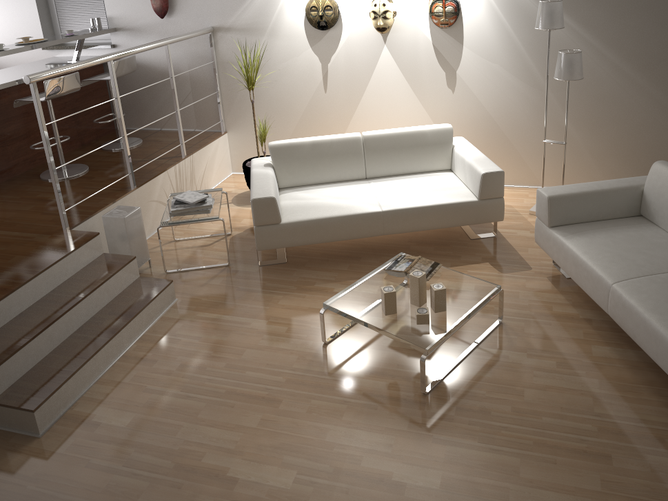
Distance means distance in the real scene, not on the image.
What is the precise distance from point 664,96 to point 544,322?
2.41m

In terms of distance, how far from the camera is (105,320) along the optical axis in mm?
3638

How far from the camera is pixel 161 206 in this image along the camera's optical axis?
200 inches

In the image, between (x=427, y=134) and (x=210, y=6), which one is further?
(x=210, y=6)

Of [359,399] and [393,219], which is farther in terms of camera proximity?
[393,219]

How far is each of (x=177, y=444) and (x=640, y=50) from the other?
14.0ft

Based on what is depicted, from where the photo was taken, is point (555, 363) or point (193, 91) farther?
point (193, 91)

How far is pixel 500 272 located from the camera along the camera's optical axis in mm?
4083

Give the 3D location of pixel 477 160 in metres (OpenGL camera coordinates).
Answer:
(1.05, 0.65, -4.36)

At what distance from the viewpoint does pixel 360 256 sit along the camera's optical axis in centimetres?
443

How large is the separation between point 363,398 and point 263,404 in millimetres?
494

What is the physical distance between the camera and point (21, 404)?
3.04 meters

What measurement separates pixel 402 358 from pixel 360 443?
2.05 feet

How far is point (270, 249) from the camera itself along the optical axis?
462 cm

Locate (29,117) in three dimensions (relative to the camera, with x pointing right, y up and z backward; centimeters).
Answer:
(-268, 116, -522)

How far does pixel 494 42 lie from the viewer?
15.9 feet

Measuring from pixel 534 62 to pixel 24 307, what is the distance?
4.10m

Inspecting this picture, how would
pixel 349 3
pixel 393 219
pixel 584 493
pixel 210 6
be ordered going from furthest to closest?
1. pixel 210 6
2. pixel 349 3
3. pixel 393 219
4. pixel 584 493

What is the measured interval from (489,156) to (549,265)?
1.52 metres

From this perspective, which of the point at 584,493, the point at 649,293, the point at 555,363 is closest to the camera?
the point at 584,493

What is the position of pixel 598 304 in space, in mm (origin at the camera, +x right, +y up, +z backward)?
(1426, -284, -3321)

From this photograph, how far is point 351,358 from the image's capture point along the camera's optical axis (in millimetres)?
3401

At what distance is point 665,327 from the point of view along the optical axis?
281 cm
